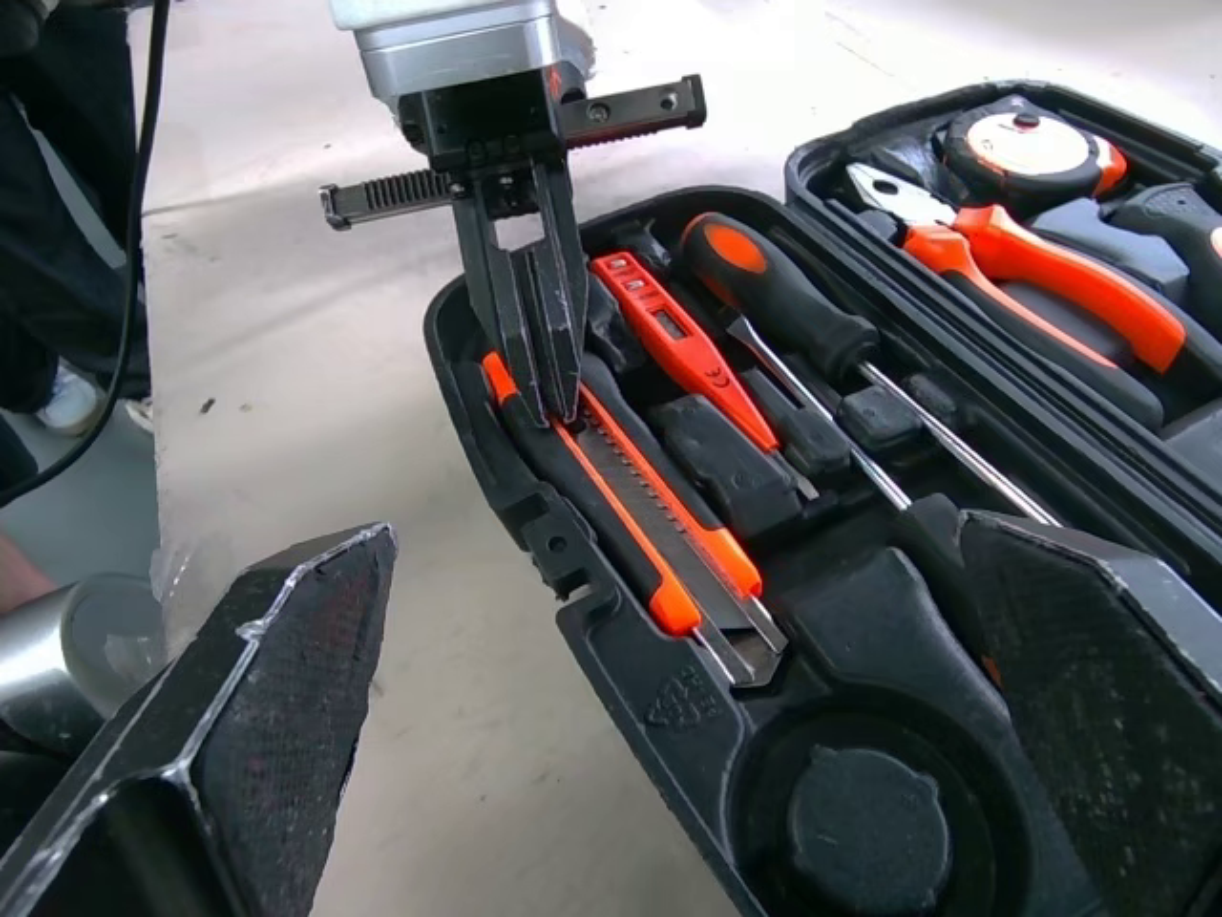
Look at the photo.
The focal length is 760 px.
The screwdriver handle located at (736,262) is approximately 2cm in width.
